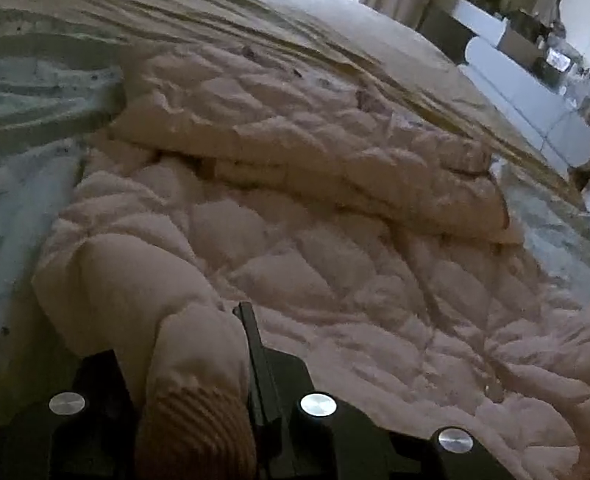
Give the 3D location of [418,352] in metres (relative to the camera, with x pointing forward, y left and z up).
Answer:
(0.319, -0.093, -0.081)

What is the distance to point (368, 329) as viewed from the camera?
312mm

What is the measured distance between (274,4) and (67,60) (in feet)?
2.555

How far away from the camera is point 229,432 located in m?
0.075

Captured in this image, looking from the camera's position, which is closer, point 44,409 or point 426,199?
point 44,409

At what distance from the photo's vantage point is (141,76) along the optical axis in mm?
415

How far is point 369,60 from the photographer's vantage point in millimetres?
1019

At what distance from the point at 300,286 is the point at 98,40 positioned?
456 millimetres

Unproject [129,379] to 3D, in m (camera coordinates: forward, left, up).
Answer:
(0.083, 0.032, -0.028)

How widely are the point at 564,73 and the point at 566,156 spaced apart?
0.712m

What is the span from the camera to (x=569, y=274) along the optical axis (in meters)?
0.656

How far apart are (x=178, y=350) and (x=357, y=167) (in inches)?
14.42

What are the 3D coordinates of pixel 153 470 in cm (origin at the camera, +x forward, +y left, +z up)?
(7.2, 2.4, -4.3)

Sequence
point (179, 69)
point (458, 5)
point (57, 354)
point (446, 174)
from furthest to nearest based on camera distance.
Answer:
point (458, 5) > point (446, 174) > point (179, 69) > point (57, 354)

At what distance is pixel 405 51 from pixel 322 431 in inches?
57.66

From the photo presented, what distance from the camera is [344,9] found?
4.875ft

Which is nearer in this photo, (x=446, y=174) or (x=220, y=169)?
(x=220, y=169)

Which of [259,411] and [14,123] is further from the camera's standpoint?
[14,123]

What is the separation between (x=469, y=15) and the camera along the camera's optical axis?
8.068ft

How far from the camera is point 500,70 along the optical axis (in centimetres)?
220.1

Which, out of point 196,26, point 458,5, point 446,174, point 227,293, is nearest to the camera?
point 227,293

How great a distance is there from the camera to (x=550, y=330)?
44.5 centimetres

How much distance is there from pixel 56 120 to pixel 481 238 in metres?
0.488
